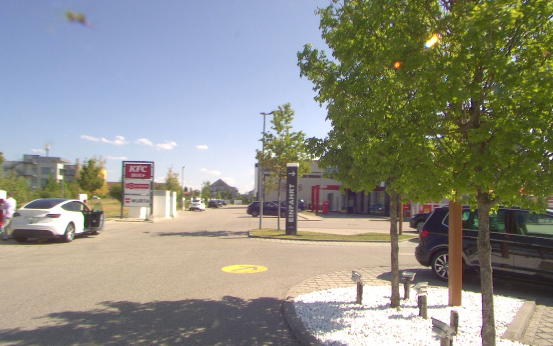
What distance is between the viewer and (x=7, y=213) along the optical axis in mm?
13336

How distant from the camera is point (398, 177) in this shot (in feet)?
14.6

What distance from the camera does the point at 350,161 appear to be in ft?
15.9

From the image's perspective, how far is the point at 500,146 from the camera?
2.79m

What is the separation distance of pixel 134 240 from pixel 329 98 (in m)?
12.2

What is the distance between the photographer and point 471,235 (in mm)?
6899

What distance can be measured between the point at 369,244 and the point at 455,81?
11.8m

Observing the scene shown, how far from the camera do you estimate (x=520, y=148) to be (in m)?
2.71

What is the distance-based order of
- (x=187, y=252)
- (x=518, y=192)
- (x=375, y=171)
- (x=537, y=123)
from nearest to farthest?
1. (x=518, y=192)
2. (x=537, y=123)
3. (x=375, y=171)
4. (x=187, y=252)

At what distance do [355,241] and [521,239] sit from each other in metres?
7.89

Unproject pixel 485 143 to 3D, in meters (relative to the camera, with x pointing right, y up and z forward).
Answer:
(1.58, 0.21, 2.73)

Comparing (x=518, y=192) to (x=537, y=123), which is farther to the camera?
(x=537, y=123)

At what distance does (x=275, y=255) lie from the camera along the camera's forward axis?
10.1 m

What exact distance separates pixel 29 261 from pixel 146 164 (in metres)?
19.2

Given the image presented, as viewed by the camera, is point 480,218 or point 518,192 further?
point 480,218

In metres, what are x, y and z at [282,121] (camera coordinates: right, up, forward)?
(0.27, 2.42, 17.62)

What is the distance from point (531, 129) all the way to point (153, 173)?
2697cm

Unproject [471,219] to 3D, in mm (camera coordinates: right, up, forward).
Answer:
(3833, -890, 7024)

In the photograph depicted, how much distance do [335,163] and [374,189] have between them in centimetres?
69

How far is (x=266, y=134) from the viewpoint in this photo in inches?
702

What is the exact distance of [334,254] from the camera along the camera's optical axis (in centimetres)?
1082

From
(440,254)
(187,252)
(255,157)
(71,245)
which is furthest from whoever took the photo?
(255,157)

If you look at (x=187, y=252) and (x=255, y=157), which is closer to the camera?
(x=187, y=252)
